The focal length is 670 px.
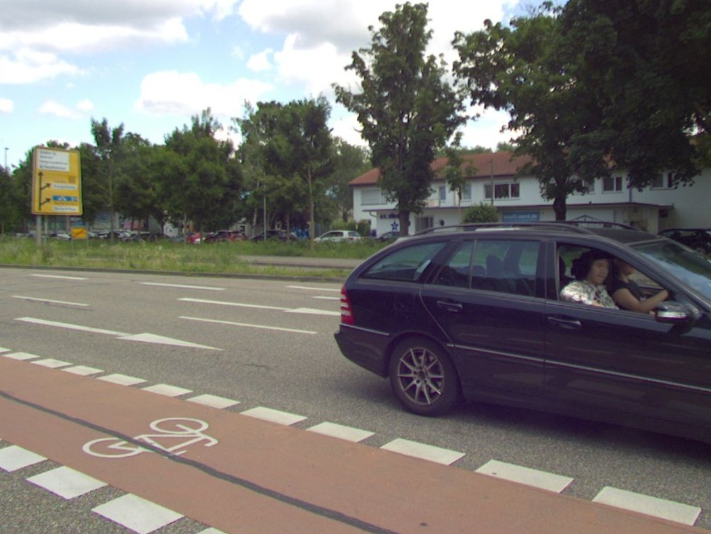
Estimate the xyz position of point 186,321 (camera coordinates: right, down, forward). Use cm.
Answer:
(-261, 82, 1056)

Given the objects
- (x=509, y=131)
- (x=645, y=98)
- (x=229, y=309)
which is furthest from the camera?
(x=509, y=131)

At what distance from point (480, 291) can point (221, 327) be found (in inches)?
228

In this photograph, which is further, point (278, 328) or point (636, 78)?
point (636, 78)

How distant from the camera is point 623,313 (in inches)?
170

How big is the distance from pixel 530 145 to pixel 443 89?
8.71 m

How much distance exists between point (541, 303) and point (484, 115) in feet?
112

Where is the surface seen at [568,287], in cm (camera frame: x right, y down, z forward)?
(172, 16, 546)

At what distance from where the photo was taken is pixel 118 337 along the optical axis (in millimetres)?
9351

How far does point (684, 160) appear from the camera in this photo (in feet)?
77.4

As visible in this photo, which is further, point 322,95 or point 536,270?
point 322,95

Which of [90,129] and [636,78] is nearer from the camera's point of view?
[636,78]

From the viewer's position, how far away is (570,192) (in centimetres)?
3141

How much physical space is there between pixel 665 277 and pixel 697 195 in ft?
163

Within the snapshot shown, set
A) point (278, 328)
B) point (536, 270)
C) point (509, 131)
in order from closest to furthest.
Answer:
1. point (536, 270)
2. point (278, 328)
3. point (509, 131)

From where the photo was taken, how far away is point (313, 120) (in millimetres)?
33692

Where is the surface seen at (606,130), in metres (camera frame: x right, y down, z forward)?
(11.49, -6.03, 30.33)

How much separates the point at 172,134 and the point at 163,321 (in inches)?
1323

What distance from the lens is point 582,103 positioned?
96.8 feet

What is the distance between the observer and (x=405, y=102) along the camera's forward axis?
132 feet

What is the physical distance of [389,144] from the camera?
39617mm

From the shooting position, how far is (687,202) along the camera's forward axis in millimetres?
49709

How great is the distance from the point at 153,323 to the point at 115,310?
2174mm
